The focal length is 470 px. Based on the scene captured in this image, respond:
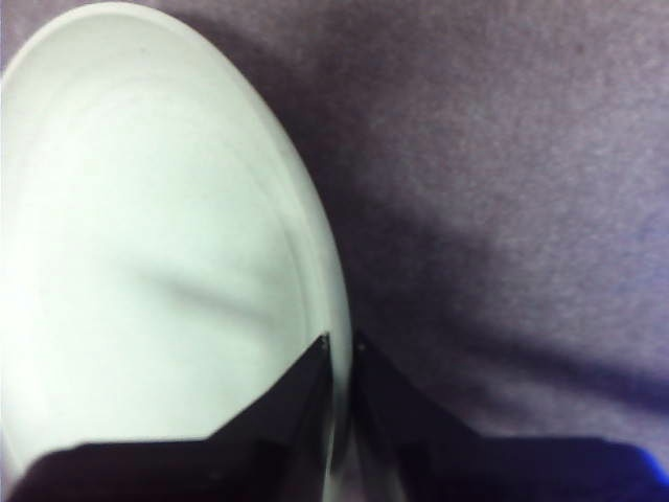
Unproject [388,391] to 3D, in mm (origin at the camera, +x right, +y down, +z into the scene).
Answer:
(9, 28, 95)

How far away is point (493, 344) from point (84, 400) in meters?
0.173

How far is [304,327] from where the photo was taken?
145 mm

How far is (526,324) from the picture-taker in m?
0.127

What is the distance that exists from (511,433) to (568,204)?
6.4cm

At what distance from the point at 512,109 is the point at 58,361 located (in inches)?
8.09

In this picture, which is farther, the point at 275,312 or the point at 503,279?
the point at 275,312

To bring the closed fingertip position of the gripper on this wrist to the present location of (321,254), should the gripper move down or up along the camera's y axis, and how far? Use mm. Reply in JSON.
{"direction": "up", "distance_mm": 26}

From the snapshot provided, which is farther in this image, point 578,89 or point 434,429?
point 578,89

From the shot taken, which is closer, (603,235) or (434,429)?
(434,429)

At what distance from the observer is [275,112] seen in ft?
0.501

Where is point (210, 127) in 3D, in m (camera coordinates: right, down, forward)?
(-0.042, -0.039, 0.150)

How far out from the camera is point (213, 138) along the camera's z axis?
0.151 metres

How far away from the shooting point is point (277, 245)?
0.475 feet

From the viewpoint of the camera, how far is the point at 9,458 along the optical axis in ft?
0.739

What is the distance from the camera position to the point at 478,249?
130 millimetres

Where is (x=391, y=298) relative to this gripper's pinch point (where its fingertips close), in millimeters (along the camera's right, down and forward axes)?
(15, -13, 9)

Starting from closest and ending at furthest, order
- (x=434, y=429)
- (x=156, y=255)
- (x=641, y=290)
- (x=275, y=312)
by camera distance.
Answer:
(x=434, y=429), (x=641, y=290), (x=275, y=312), (x=156, y=255)

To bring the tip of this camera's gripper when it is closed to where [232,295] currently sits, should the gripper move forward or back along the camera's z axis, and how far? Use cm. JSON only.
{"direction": "forward", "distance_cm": 2.4}

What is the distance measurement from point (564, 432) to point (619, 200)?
0.202 ft

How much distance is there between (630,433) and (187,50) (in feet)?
0.537

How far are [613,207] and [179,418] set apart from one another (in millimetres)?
158

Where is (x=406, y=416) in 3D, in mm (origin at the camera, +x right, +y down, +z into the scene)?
(11, 30, 85)

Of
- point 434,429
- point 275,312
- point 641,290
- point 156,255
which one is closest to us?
point 434,429

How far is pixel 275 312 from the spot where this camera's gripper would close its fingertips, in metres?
0.028

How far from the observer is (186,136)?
0.156 m

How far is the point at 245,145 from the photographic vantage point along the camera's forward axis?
14.5 cm
